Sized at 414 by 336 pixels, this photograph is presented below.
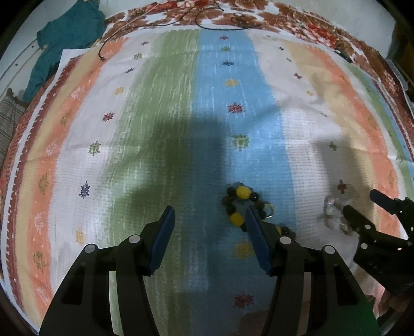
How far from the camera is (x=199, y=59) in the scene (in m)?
0.243

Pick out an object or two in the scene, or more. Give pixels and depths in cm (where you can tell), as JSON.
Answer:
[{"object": "teal garment", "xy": [62, 43]}, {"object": "yellow-and-dark bead bracelet", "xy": [238, 204]}, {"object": "small metal ring", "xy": [269, 208]}, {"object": "striped cloth", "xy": [180, 116], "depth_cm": 19.4}]

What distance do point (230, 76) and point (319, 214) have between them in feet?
0.778

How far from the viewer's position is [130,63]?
24.7 centimetres

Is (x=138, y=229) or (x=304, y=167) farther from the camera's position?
(x=304, y=167)

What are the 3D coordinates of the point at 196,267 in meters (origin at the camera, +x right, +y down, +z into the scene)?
(-0.012, 0.091, 0.130)

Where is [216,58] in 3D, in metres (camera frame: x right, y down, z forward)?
(0.012, -0.212, 0.245)

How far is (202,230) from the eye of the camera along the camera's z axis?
0.475 feet

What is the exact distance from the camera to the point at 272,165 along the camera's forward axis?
16.9 cm

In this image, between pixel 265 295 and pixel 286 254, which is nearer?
pixel 286 254

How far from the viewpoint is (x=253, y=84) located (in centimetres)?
21.7

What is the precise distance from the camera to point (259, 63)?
0.243 metres

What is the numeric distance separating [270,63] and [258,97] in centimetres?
12.0

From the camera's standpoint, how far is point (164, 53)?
0.833 feet

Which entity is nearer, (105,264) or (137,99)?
(105,264)

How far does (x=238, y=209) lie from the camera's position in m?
0.152

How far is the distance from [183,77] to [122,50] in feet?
0.804

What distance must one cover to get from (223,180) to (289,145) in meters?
0.094
